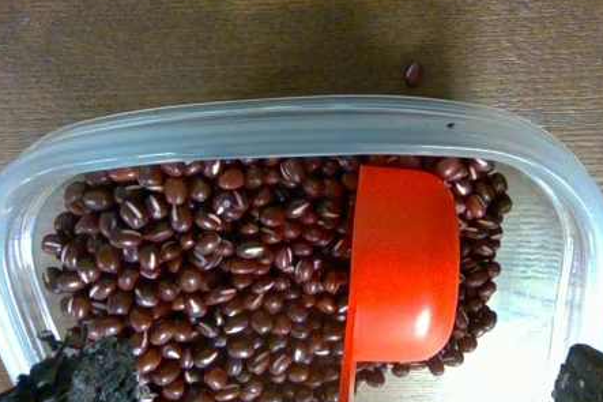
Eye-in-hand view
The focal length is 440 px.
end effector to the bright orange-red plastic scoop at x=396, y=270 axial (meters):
0.024
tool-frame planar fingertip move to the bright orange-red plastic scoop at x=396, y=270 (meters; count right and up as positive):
0.011, 0.007
